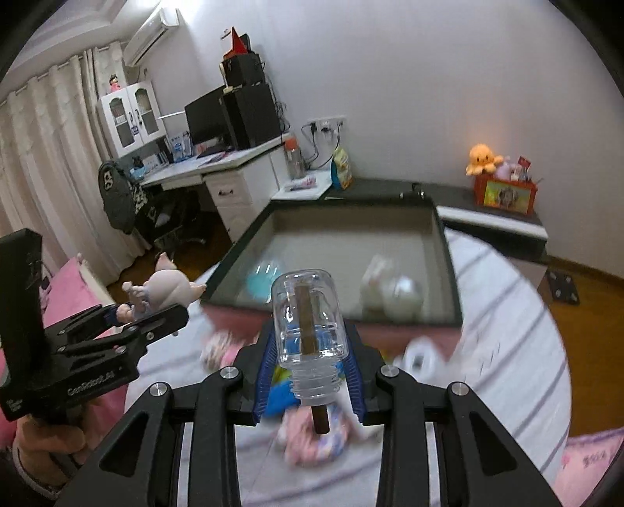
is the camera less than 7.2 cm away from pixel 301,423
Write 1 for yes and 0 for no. 0
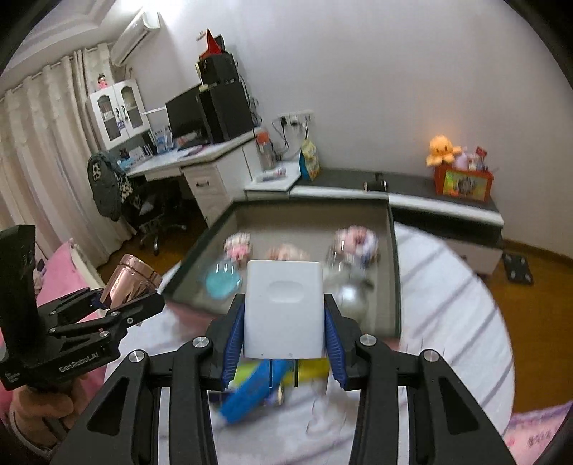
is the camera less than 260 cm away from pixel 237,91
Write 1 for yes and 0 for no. 1
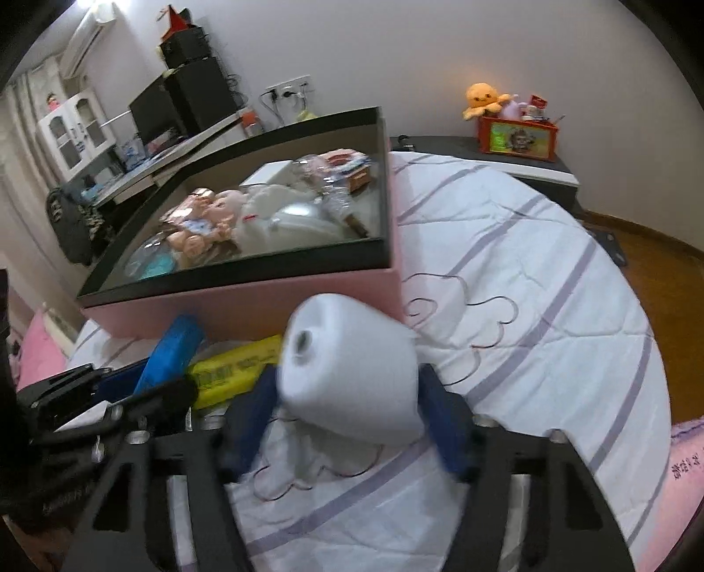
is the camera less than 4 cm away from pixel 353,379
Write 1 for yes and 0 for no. 0
